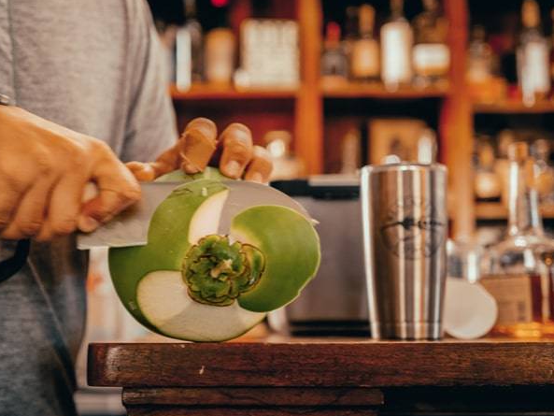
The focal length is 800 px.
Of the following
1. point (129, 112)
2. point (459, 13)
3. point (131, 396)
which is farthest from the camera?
point (459, 13)

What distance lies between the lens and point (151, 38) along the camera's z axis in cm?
130

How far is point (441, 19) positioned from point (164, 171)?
2.36 m

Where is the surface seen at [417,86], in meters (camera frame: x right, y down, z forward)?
(0.50, -0.43, 2.88)

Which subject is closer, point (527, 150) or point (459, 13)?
point (527, 150)

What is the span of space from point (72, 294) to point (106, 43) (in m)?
0.38

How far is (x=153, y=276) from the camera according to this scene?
660 millimetres

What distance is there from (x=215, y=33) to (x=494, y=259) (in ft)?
6.59

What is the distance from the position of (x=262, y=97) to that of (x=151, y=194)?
7.22ft

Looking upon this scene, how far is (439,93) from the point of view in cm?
283

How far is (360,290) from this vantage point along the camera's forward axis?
3.63 feet

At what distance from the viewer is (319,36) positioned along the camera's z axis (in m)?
2.83

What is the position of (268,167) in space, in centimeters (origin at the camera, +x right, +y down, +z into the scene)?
(-1, -5, 90)

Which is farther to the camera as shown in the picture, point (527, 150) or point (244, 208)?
point (527, 150)

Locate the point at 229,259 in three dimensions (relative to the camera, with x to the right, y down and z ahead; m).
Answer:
(-0.04, 0.04, 0.64)

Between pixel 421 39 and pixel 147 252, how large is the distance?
8.32 ft

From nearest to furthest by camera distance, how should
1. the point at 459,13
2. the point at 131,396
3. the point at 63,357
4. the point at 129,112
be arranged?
the point at 131,396
the point at 63,357
the point at 129,112
the point at 459,13

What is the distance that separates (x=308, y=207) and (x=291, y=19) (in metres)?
2.07

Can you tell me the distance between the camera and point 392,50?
291cm

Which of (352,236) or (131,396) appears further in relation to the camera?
(352,236)

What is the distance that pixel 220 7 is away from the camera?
3.12 meters

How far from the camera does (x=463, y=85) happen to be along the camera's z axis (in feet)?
9.36

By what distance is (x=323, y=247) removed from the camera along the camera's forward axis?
1.11m
